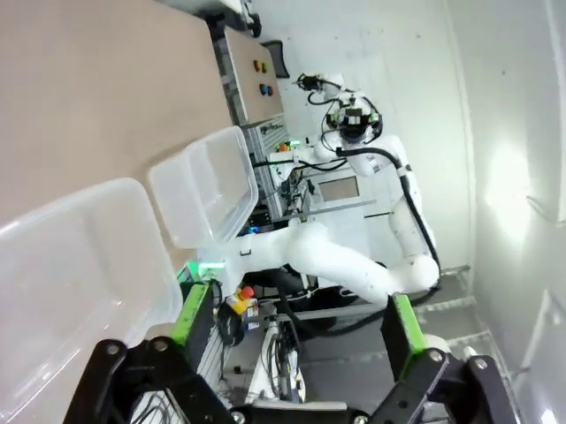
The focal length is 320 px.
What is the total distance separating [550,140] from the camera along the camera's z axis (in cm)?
151.3

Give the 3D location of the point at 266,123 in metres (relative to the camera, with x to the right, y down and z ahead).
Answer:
(-0.110, -0.623, 2.075)

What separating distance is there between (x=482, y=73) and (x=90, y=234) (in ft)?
9.573

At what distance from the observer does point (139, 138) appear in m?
0.548

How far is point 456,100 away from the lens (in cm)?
256.4

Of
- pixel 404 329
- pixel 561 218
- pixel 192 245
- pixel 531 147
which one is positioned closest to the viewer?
pixel 404 329

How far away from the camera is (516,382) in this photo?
2033mm

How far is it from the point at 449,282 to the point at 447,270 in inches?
7.18

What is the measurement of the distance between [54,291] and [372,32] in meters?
2.992

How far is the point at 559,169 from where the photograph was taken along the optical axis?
4.855 feet

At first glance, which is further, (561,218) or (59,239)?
(561,218)

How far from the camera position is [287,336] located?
1.288m

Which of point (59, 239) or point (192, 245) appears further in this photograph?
point (192, 245)

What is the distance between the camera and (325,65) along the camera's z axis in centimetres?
267.5

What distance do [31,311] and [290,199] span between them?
6.796ft

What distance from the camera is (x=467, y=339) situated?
2646mm

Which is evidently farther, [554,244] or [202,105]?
[554,244]

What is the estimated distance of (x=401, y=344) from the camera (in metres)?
0.108

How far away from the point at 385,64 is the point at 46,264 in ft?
9.644

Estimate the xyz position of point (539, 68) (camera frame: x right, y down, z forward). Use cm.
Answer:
(166.4, -96.5, 143.3)

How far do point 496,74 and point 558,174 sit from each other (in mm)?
972

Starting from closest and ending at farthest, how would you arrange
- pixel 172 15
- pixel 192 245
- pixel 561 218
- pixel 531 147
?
pixel 192 245 → pixel 172 15 → pixel 561 218 → pixel 531 147

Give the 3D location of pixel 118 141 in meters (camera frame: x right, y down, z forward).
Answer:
(-0.282, -0.128, 0.488)
